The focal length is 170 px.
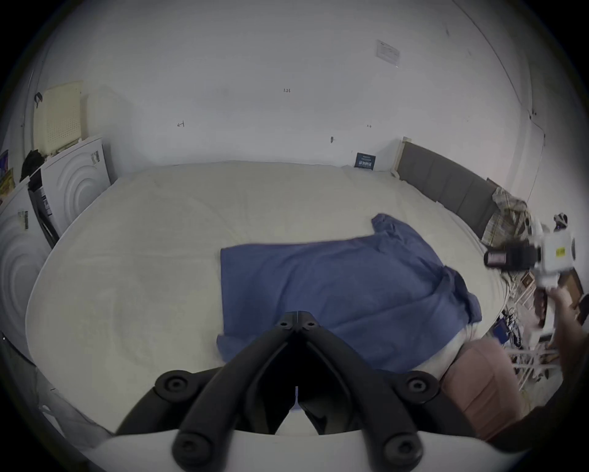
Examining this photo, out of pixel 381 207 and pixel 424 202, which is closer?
pixel 381 207

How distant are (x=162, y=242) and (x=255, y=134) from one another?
2.840 feet

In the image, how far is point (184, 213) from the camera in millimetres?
455

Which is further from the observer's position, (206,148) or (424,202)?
(206,148)

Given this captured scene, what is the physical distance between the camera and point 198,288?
29.0 cm

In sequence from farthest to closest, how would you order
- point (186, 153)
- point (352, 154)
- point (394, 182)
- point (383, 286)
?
point (352, 154) → point (394, 182) → point (186, 153) → point (383, 286)

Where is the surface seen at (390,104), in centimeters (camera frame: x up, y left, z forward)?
(97.2, -70.8, 92.0)

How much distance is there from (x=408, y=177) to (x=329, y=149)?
615 millimetres

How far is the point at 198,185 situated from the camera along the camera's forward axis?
61.7 centimetres

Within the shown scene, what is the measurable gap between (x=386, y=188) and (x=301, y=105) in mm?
710

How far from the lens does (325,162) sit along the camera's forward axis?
3.742 ft

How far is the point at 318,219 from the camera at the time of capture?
0.522m

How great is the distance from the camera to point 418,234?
1.768ft

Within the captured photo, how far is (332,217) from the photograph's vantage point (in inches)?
21.39

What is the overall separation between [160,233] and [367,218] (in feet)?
2.102

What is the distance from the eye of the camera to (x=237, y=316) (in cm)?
26.6

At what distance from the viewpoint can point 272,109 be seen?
0.859m

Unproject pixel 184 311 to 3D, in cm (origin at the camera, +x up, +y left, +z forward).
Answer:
(-13.1, 19.3, 25.0)

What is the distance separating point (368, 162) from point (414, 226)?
0.833 metres

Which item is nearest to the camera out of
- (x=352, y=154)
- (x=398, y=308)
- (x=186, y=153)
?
(x=398, y=308)

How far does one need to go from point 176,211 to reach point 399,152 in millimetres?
1490

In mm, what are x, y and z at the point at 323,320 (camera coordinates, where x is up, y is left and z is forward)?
(-146, -50, 281)

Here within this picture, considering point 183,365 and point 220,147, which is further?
point 220,147
